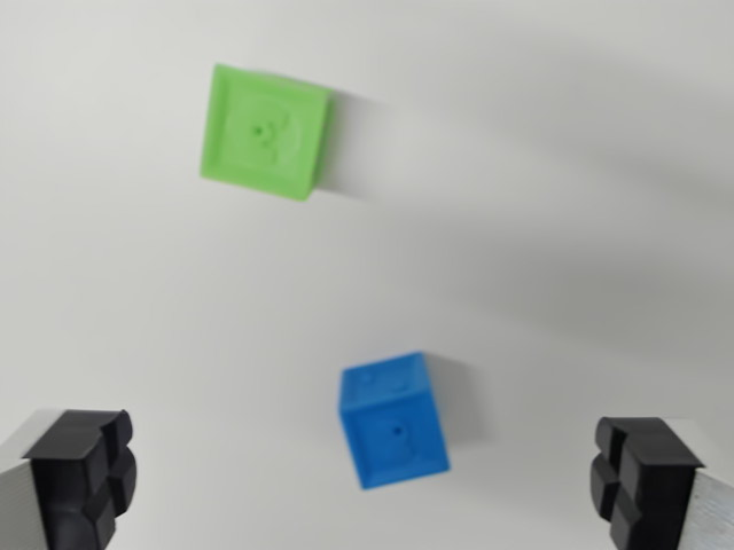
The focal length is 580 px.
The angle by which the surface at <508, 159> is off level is 0°.
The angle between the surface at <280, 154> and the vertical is 88°.
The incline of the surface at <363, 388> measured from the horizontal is 90°.
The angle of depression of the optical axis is 75°.
